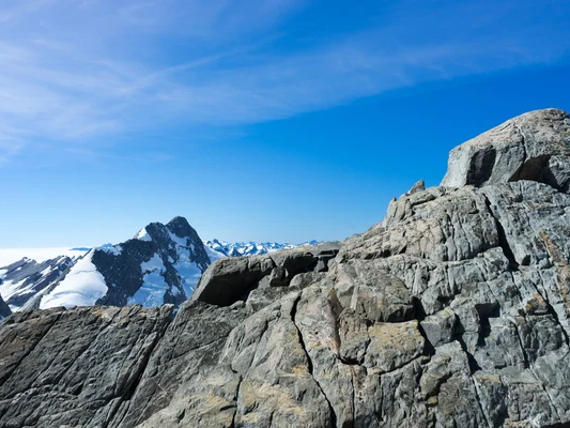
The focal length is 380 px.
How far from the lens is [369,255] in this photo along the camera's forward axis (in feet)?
80.9

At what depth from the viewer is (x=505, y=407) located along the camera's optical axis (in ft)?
53.5

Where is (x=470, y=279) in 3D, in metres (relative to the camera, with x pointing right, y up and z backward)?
(9.80, -3.50, -20.52)

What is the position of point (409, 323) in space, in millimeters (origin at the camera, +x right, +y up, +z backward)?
(6165, -5466, -19171)

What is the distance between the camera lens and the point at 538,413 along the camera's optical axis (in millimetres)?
16162

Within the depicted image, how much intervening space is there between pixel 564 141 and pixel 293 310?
22.1 meters

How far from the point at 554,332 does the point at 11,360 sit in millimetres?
30232

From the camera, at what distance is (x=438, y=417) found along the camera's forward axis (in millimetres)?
16089

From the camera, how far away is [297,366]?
61.0 ft

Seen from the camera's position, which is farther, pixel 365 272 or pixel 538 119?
pixel 538 119

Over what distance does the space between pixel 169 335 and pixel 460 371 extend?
17.0 metres

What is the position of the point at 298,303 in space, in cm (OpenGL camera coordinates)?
(82, -536, -2289)

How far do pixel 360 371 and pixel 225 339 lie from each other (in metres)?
9.68

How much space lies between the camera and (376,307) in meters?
20.0

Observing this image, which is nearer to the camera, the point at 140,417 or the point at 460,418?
the point at 460,418

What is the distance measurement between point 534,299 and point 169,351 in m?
20.5

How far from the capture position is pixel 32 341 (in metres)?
24.3

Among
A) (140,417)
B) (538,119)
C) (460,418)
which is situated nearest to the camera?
(460,418)

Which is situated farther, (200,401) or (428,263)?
(428,263)

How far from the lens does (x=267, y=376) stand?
61.9 feet

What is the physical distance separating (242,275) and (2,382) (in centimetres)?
1582

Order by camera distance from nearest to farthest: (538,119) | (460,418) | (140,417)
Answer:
(460,418) → (140,417) → (538,119)

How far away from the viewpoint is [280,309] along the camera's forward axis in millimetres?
22936
